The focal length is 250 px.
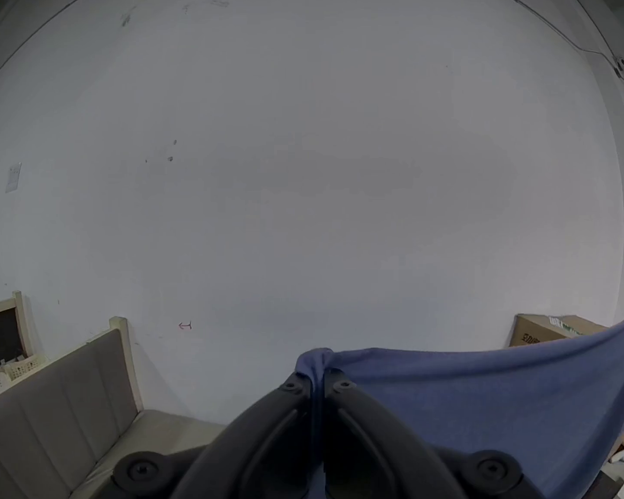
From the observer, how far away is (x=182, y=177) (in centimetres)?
70.2

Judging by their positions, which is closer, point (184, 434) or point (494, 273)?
point (184, 434)

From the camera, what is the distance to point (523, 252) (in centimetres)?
75.2

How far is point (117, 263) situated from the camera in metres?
0.704

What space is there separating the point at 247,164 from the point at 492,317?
1029 mm

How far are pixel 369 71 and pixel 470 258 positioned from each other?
0.742 metres

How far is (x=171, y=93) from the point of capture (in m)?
0.686

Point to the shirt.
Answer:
(485, 413)

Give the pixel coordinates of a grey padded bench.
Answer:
[49, 423]

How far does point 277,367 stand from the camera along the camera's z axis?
735mm

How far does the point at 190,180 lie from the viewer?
0.704m

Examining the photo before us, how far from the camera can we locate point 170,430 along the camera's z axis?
2.049 feet

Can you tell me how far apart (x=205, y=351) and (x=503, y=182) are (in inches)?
49.10

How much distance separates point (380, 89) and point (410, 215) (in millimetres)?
450

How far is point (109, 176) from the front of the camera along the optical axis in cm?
68.9

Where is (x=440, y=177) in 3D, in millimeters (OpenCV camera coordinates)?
(424, -248, 729)

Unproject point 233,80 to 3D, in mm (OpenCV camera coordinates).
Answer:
(-266, -584, 693)
